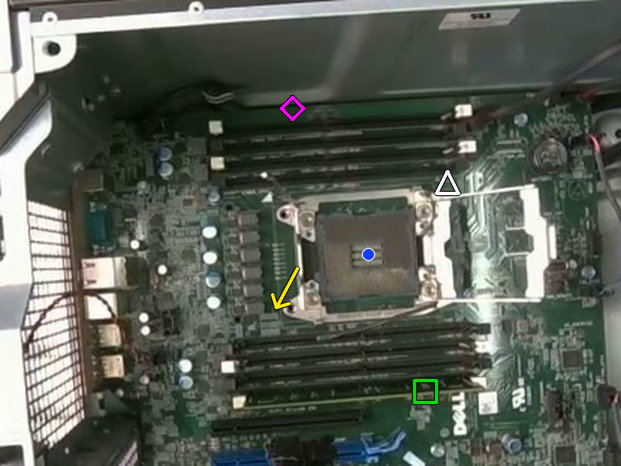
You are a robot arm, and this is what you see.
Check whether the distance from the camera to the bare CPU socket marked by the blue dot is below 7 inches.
nope
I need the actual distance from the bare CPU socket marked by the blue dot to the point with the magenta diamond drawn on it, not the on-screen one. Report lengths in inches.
3.8 inches
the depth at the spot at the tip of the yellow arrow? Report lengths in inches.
13.8 inches
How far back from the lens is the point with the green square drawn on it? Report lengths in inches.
13.8 inches
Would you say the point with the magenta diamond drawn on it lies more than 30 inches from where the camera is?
nope
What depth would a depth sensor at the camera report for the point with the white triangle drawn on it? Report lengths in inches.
14.3 inches
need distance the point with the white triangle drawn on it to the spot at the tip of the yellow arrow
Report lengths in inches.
5.0 inches
